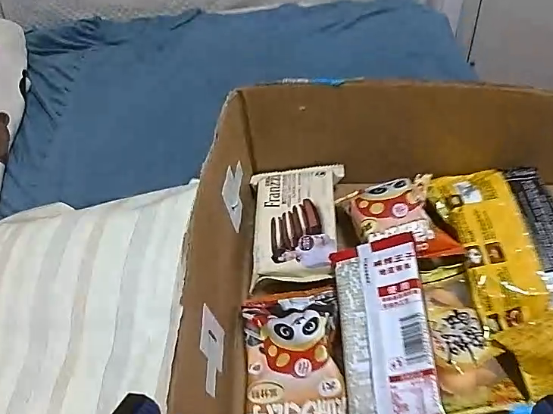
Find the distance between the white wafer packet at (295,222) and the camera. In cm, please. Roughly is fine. 36 cm
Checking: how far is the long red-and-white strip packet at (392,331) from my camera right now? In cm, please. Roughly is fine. 29 cm
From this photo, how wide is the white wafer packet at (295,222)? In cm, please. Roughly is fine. 7 cm
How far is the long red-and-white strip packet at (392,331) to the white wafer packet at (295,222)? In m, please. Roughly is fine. 0.12 m
